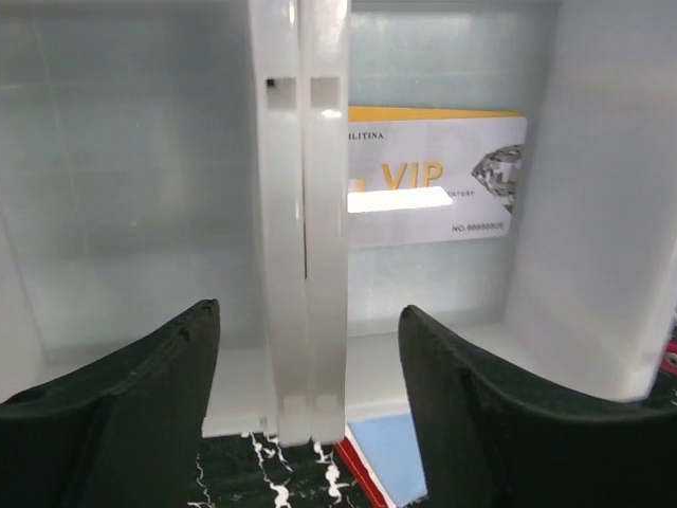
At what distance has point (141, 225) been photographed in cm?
18.8

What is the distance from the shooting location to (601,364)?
17.6 cm

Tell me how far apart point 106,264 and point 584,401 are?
182mm

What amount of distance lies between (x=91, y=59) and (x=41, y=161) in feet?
0.143

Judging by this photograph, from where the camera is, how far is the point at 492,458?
0.074m

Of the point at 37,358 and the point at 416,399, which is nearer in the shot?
the point at 416,399

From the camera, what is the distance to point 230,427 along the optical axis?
0.188 metres

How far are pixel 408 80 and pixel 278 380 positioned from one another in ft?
0.428

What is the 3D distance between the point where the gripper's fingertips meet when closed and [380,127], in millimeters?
90

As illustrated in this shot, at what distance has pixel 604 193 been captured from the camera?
6.70 inches

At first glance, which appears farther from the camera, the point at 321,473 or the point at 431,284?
the point at 321,473

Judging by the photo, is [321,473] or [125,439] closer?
[125,439]

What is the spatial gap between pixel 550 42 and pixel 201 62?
0.145 meters

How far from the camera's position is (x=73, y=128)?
0.167m

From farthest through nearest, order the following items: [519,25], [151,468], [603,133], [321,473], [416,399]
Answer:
[321,473] > [519,25] > [603,133] > [416,399] > [151,468]

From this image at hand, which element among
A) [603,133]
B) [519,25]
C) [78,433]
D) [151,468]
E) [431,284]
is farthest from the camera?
[431,284]

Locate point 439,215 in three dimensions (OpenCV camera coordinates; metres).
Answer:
(0.047, -0.018, 0.219)

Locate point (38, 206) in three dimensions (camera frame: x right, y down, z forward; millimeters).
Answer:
(-120, -19, 175)

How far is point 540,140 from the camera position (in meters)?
0.212

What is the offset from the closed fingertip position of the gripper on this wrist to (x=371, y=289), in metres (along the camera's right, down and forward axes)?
(0.027, -0.002, 0.079)

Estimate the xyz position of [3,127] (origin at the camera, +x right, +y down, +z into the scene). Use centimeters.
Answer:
(-12.3, -4.7, 16.1)

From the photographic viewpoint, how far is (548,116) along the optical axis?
0.666 ft

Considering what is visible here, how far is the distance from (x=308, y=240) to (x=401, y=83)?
0.104m

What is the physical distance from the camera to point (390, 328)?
0.241 m

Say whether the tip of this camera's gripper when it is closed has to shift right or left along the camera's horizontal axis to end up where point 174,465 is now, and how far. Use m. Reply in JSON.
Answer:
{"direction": "left", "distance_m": 0.027}

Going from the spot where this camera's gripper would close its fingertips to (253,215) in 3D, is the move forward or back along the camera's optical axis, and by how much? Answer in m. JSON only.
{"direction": "forward", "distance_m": 0.049}
